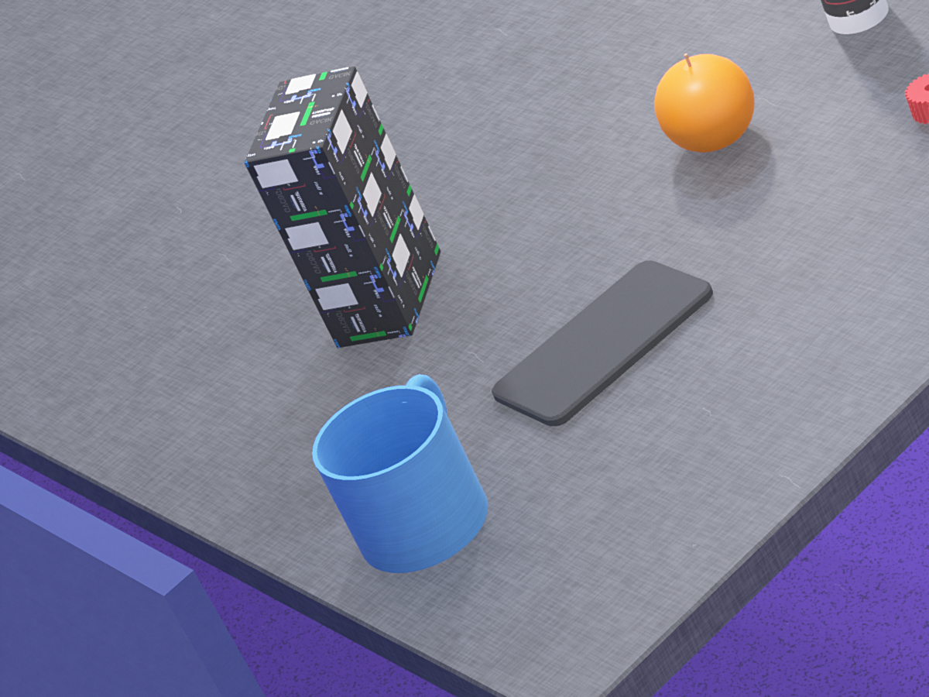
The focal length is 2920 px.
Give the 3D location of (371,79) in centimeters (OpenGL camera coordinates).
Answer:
(-7.5, 21.6, -234.9)

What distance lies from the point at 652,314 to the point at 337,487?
0.27 m

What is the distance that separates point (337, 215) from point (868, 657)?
823mm

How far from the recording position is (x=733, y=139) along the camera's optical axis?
2061 mm

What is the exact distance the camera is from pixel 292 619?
2917mm

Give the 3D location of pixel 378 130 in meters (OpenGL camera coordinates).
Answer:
(-0.060, 0.152, -2.040)

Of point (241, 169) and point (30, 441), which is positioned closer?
point (30, 441)

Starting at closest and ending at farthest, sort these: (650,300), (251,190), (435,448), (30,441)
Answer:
(435,448), (650,300), (30,441), (251,190)

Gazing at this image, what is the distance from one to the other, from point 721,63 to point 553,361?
267 millimetres

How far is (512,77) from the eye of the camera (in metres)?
2.27

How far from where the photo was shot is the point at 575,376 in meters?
1.92

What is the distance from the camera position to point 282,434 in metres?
2.00

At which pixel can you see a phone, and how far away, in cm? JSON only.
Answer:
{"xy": [601, 342], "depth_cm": 193.6}

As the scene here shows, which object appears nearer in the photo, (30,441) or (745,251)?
(745,251)

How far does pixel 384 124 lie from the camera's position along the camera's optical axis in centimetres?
228.5

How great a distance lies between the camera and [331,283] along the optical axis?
202.4 centimetres

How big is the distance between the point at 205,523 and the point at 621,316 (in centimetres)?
31.0

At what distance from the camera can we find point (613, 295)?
1974mm
